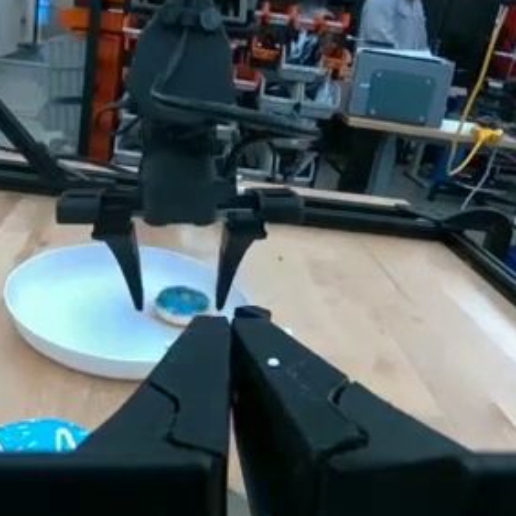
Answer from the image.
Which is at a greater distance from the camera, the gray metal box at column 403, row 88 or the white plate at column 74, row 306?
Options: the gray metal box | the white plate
the gray metal box
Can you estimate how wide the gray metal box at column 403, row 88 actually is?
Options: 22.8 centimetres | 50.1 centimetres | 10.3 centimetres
22.8 centimetres
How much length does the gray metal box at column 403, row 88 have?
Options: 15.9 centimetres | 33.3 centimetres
33.3 centimetres
